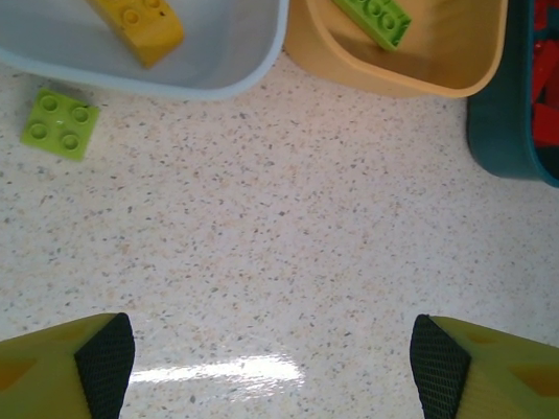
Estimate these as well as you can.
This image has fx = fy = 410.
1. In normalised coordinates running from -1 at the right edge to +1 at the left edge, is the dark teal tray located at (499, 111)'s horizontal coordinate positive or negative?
negative
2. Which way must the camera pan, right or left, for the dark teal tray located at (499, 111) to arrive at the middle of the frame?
right
